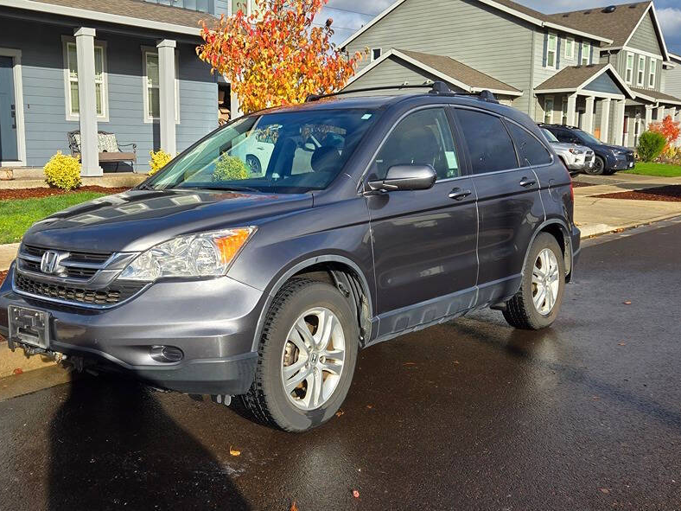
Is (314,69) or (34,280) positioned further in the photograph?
(314,69)

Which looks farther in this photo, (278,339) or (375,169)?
(375,169)

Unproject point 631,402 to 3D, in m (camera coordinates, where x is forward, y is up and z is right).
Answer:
(4.93, -0.86, 1.68)

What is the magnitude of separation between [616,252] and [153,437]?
340 inches

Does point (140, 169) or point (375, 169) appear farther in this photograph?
point (140, 169)

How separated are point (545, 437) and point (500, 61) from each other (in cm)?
3588

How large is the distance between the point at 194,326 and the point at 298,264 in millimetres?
672

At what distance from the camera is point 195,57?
2028 centimetres

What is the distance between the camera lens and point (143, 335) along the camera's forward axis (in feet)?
12.0

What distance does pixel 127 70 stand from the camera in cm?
1879

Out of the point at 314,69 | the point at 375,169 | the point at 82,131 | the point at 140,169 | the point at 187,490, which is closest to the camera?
the point at 187,490

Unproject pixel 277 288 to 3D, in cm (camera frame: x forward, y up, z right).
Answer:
(396, -16, -31)

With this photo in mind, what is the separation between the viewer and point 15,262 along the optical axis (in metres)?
4.41

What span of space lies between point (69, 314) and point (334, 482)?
4.88ft

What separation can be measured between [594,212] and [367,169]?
12.4 meters

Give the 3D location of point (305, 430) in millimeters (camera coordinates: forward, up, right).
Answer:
(4234, -912, -184)

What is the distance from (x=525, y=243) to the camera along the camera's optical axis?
19.9 ft

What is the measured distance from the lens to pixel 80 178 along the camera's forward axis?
15573 mm

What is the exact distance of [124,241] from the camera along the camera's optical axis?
3799 mm

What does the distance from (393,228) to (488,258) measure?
1156 millimetres

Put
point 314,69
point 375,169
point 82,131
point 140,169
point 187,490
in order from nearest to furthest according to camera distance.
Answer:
point 187,490, point 375,169, point 314,69, point 82,131, point 140,169

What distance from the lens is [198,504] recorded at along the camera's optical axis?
340cm

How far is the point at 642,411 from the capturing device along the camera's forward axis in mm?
4761
